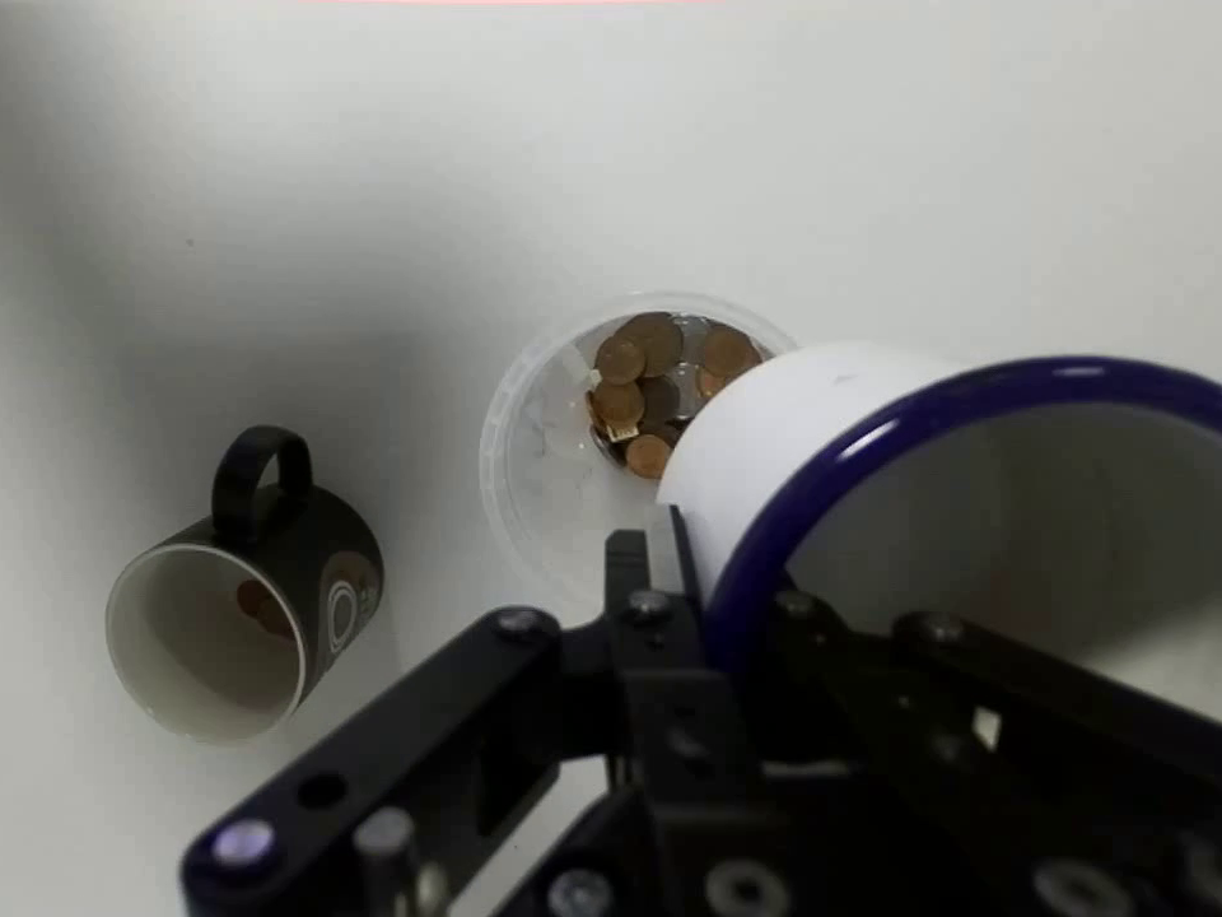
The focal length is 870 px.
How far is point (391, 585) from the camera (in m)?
0.426
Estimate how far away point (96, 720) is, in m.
0.490
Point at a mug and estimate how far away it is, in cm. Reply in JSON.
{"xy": [1078, 501], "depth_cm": 17.5}
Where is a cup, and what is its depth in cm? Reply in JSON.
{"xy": [242, 603], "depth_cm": 43.6}
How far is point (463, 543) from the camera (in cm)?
41.2
